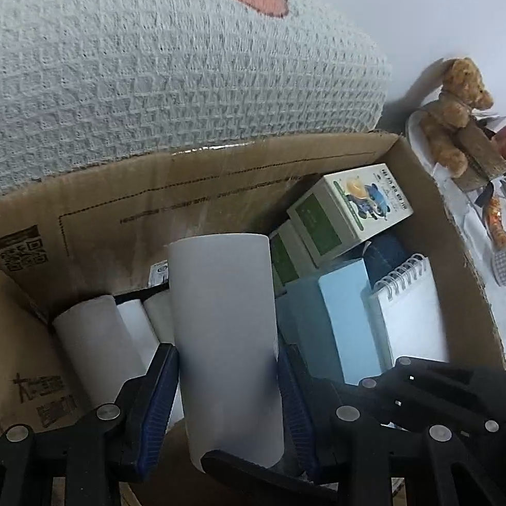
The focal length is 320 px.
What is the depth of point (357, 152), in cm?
19.2
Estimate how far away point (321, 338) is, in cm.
19.3
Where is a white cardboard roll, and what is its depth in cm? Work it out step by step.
Position in the image: (220, 274)
Endpoints: (180, 355), (276, 348)
Apparent span = √((276 - 180)² + (355 - 348)²) = 96 px
Actual span ≈ 3.7 cm
Distance = focal length · actual span / apparent span = 320 · 3.7 / 96 = 12.3 cm
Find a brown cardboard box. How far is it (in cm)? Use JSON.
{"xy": [74, 237], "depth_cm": 12.6}
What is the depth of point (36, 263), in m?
0.13
